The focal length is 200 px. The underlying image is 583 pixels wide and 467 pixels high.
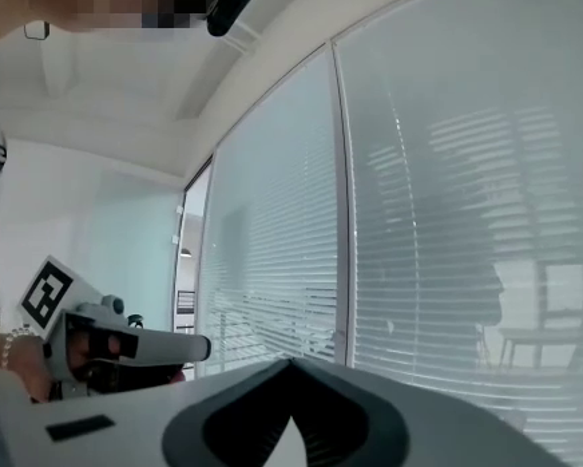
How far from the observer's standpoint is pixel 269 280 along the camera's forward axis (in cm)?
76.3

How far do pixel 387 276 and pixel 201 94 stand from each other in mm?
3003

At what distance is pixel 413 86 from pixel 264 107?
0.902 m

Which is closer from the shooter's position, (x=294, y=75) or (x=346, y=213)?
(x=346, y=213)

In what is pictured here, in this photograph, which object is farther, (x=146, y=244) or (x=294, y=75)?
(x=146, y=244)

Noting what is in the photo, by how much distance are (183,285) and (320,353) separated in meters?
2.288

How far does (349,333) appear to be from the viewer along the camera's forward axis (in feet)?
1.549

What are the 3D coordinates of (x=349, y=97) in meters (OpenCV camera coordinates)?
(0.200, -0.499, 0.658)

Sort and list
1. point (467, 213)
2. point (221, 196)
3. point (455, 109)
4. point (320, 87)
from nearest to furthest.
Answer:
1. point (467, 213)
2. point (455, 109)
3. point (320, 87)
4. point (221, 196)

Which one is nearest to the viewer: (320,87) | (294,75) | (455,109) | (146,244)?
(455,109)

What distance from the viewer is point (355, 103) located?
0.633 meters

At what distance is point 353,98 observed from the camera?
25.29 inches

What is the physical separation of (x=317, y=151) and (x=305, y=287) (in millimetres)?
481

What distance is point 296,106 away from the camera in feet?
2.944

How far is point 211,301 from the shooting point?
1119 mm

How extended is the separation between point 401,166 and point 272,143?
2.217ft

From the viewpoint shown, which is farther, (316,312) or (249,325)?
(249,325)

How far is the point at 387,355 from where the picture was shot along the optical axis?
0.392 m

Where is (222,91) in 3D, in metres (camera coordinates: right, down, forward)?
(-0.759, -1.566, 1.993)

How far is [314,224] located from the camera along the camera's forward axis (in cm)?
65.3

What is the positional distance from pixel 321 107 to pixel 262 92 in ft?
2.150

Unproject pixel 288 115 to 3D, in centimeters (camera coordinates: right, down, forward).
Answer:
(-2.1, -56.8, 92.5)

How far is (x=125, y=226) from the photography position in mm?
1858
